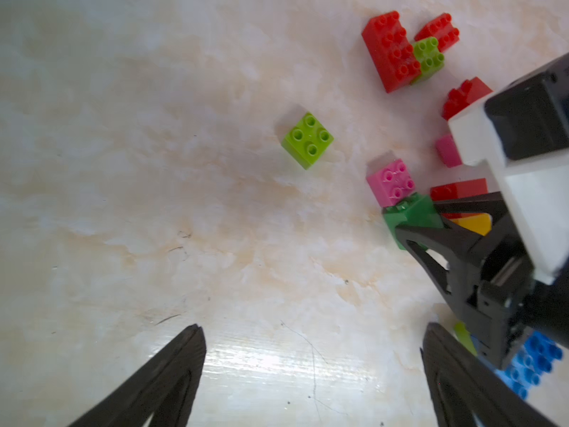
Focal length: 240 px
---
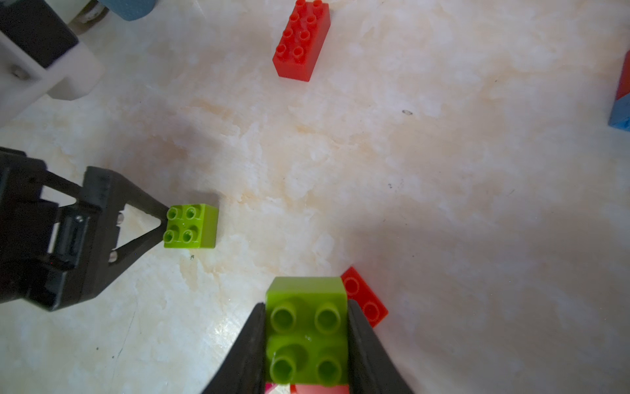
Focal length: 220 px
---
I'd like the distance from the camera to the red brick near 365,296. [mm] Around 142 millimeters.
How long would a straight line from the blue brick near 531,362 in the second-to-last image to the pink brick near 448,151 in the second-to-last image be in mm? Looks like 181 millimeters.
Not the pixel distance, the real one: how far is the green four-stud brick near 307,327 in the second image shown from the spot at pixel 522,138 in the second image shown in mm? Just about 188 millimeters.
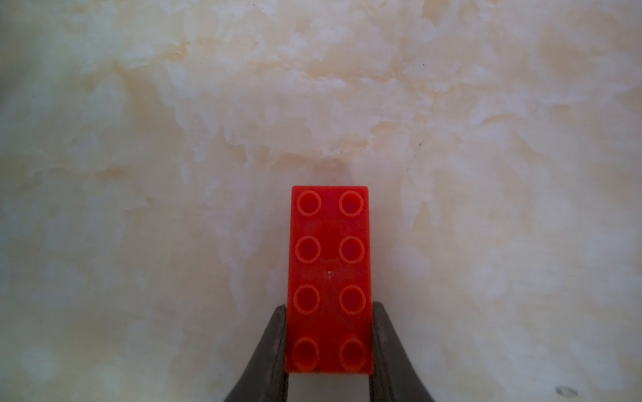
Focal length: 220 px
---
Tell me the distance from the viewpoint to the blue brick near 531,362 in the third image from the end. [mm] Roughly 173 millimeters from the viewpoint.
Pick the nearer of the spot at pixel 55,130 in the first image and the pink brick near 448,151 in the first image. I'd say the spot at pixel 55,130 in the first image.
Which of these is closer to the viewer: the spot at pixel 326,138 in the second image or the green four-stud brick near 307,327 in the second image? The nearer one is the green four-stud brick near 307,327 in the second image.
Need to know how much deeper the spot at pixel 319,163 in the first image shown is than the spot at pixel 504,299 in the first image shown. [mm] Around 107 millimeters, I think.
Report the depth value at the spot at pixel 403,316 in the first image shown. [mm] Close to 222 millimeters.
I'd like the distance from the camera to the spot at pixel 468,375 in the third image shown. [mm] The depth is 93 millimeters.
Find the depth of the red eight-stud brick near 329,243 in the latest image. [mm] Estimated at 83 millimeters.
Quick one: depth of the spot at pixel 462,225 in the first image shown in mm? Approximately 202 millimeters.
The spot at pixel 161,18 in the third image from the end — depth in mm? Close to 200 millimeters.
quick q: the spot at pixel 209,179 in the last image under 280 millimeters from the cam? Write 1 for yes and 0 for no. 1
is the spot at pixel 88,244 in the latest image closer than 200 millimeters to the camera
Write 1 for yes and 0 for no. 1
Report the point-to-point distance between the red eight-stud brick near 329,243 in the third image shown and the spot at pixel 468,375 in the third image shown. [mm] About 79 millimeters apart.
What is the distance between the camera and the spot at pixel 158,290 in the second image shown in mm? Close to 182 millimeters.
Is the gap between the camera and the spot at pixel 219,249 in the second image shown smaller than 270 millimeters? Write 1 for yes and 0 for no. 1
